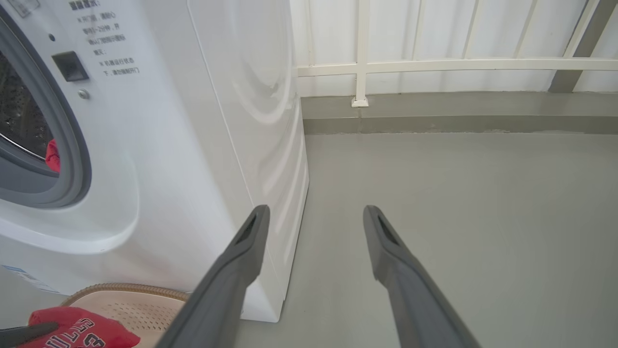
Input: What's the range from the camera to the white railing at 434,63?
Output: 89 centimetres
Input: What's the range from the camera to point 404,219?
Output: 59 centimetres
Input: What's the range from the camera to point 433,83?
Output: 102 centimetres
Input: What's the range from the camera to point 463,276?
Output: 46 centimetres
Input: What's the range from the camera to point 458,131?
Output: 88 centimetres
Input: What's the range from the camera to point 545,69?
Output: 86 centimetres
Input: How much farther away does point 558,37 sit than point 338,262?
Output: 31 centimetres
